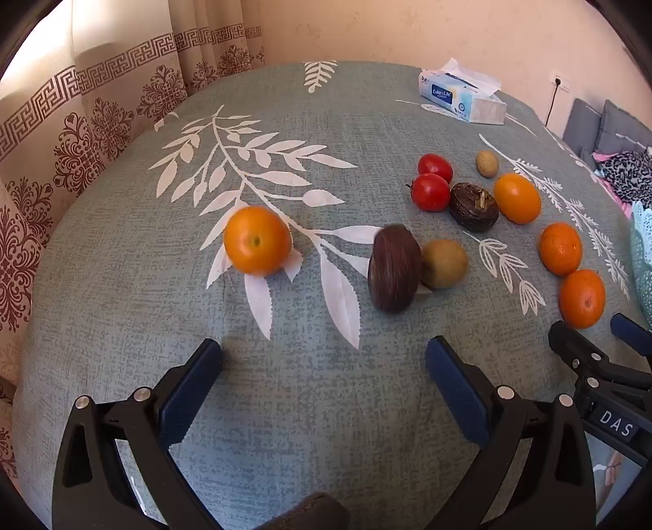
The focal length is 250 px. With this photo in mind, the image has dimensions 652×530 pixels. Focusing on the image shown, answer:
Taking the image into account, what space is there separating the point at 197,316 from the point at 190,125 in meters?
0.278

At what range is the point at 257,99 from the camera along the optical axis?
31.1 centimetres

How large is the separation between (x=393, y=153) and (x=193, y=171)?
7.34 inches

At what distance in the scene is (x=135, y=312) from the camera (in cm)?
11.9

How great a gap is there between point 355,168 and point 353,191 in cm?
3.1

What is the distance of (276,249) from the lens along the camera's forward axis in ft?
0.380

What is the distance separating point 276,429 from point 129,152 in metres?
0.359

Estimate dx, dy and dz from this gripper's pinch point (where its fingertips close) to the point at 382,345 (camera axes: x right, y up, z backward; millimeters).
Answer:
(28, -1, 19)

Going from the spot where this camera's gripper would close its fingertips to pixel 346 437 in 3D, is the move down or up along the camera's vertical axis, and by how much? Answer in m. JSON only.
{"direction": "down", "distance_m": 0.034}

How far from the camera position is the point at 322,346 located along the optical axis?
0.112 metres

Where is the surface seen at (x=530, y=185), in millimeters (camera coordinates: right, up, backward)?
(163, 66, -139)

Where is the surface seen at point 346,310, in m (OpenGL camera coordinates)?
(0.011, -0.020, -0.123)

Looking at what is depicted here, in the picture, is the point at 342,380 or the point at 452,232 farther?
the point at 452,232

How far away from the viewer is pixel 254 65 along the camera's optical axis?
738mm

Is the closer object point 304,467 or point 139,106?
point 304,467

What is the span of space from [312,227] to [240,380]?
0.099 meters

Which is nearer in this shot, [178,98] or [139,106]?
[139,106]

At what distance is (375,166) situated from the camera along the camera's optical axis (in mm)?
195

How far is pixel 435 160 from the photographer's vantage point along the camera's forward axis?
0.162 meters

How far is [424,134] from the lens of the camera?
228 mm

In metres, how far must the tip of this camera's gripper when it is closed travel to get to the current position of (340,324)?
0.017

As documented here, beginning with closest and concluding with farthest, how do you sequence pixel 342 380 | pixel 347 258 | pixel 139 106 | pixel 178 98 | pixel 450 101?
pixel 342 380 < pixel 347 258 < pixel 450 101 < pixel 139 106 < pixel 178 98

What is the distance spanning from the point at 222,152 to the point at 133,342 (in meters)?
0.191

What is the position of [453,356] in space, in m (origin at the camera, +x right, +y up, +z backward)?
(0.052, -0.034, -0.086)

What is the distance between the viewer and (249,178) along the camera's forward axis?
0.189 m

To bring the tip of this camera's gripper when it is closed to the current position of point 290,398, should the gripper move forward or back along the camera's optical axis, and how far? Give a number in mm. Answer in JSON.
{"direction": "back", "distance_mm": 33}

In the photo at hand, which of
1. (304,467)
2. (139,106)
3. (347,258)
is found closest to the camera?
(304,467)
